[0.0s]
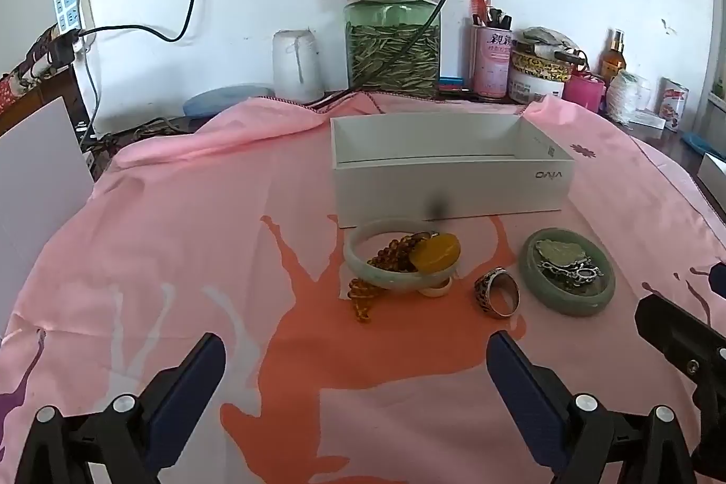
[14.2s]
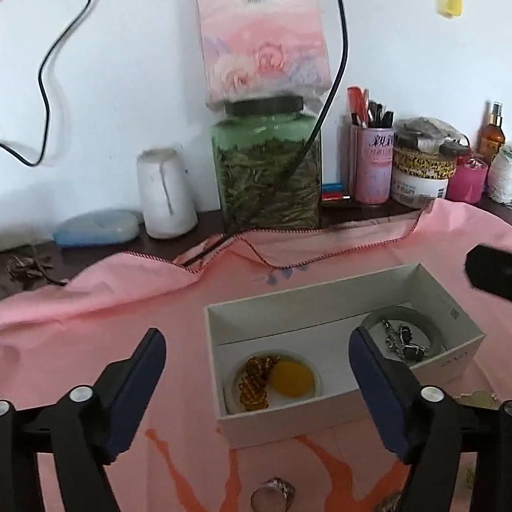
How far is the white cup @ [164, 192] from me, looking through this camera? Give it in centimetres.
37.5 cm

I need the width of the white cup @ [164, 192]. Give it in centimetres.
6.9 cm

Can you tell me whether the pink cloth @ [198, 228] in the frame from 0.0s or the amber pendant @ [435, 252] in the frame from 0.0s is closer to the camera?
the amber pendant

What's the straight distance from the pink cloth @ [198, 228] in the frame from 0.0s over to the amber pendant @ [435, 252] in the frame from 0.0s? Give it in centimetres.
18.2 cm

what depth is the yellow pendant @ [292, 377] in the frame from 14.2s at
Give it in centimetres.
20.2 cm

